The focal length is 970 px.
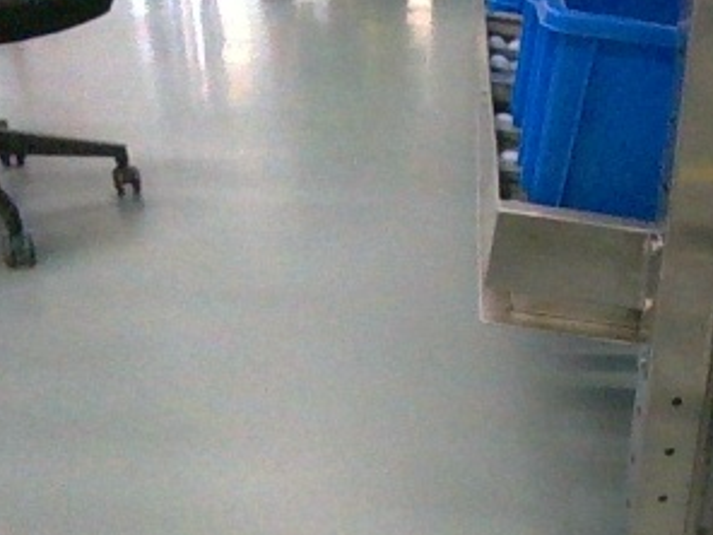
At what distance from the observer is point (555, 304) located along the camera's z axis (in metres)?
0.828

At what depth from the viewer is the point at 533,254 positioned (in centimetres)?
80.0

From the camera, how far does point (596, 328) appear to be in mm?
832

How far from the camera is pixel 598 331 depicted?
2.735 ft

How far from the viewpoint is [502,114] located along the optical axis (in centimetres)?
108.4

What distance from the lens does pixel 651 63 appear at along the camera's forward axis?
769 mm
